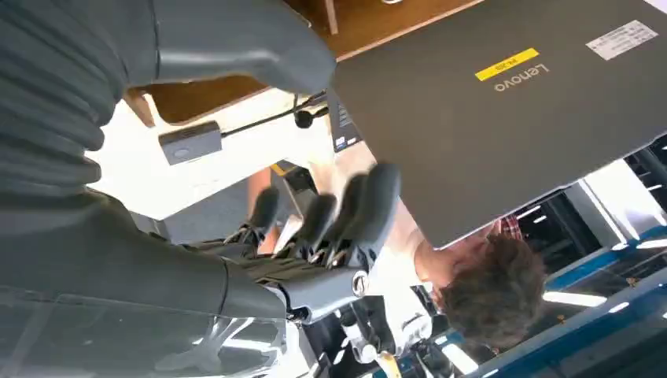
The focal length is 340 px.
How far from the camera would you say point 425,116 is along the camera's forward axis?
36.6 centimetres

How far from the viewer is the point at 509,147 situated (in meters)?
0.336

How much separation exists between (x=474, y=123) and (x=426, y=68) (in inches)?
3.62

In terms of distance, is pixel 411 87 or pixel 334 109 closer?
pixel 411 87

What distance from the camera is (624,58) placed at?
364 millimetres

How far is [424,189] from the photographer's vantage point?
0.329 meters

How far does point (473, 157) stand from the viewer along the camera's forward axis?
0.337 meters

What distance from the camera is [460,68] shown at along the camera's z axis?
1.278 ft

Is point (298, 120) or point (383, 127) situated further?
point (298, 120)

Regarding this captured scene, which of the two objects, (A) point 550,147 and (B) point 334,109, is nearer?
(A) point 550,147

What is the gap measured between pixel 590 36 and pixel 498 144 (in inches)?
7.40

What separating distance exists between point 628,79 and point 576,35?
0.078 meters

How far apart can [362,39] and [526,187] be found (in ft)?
0.729

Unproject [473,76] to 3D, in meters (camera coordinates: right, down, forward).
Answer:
(0.157, -0.129, 0.381)

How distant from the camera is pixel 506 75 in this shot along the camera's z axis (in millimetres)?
376

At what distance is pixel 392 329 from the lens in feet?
5.700

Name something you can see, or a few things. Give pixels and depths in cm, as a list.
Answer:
- sensor (189, 141): 39.7 cm

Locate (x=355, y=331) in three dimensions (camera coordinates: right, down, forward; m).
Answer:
(0.114, 0.732, 1.769)
